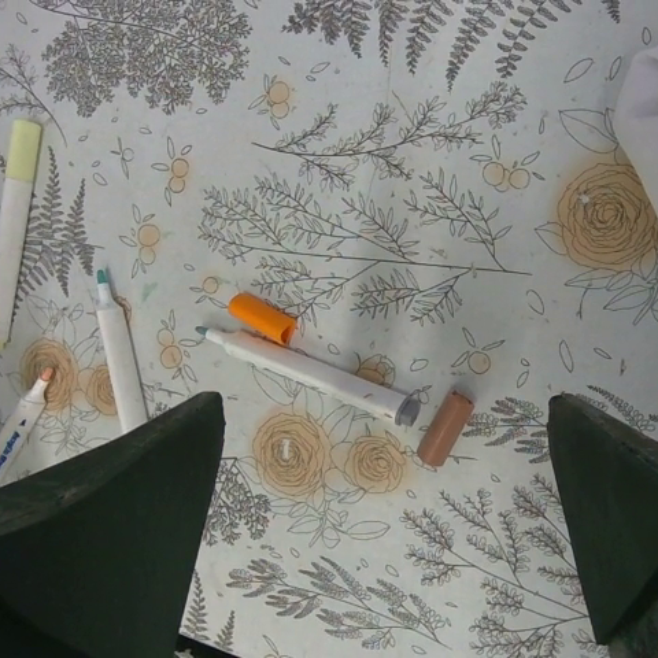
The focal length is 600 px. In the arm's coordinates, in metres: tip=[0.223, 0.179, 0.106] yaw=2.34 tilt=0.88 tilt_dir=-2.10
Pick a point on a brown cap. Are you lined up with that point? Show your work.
Brown cap: at (443, 428)
Going straight down, the gripper lands at: (463, 366)
Gap right in the image ≈ -0.006 m
Gap up in the image ≈ -0.025 m
Image right, in the arm's axes = (cos(yaw), sin(yaw)) = (cos(2.34), sin(2.34)) = (-0.696, 0.718)
Image up, in the arm's axes = (-sin(yaw), cos(yaw)) = (-0.718, -0.696)
Move = gap right · image right + gap up · image up = -0.006 · (-0.696, 0.718) + (-0.025) · (-0.718, -0.696) = (0.022, 0.013) m
Target = tip + move = (0.223, 0.179) + (0.022, 0.013) = (0.245, 0.192) m
Distance to move = √(0.022² + 0.013²) = 0.026 m
Lined up (within 0.02 m)? 0.026 ≥ 0.02, so no
